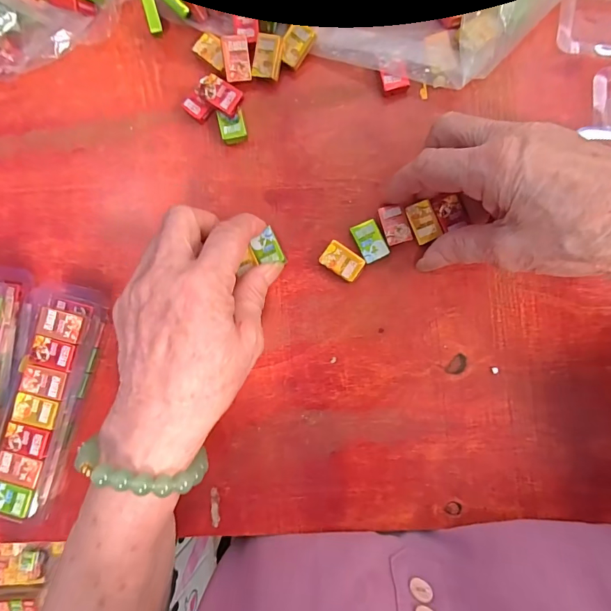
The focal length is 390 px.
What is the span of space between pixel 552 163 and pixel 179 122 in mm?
227

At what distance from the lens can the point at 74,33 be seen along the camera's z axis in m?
0.273

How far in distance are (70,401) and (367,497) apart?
7.56 inches

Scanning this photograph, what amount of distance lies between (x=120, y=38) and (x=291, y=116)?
136mm

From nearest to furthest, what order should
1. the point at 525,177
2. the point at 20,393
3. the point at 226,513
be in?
the point at 525,177
the point at 20,393
the point at 226,513

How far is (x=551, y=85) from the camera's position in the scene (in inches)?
9.96

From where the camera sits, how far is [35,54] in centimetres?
27.6

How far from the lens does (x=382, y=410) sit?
0.819 feet

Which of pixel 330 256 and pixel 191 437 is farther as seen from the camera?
pixel 330 256

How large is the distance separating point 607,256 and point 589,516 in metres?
0.167

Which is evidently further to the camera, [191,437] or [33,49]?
[33,49]

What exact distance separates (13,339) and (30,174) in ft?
0.386

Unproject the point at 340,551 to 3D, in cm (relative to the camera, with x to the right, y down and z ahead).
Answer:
(2.0, 14.2, 22.7)

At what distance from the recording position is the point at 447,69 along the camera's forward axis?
0.247m

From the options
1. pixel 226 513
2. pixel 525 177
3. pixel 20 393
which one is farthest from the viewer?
pixel 226 513

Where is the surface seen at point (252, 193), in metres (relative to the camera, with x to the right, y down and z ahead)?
(-0.036, -0.075, 0.264)

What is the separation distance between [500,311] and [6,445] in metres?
0.306

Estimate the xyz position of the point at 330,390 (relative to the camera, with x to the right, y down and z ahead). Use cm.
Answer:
(1.6, 5.5, 25.3)

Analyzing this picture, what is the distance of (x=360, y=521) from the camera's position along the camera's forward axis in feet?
0.806

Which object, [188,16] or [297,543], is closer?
[297,543]

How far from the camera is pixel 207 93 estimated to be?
0.253 m

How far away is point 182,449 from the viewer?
0.194 meters

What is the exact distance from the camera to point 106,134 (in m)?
0.274
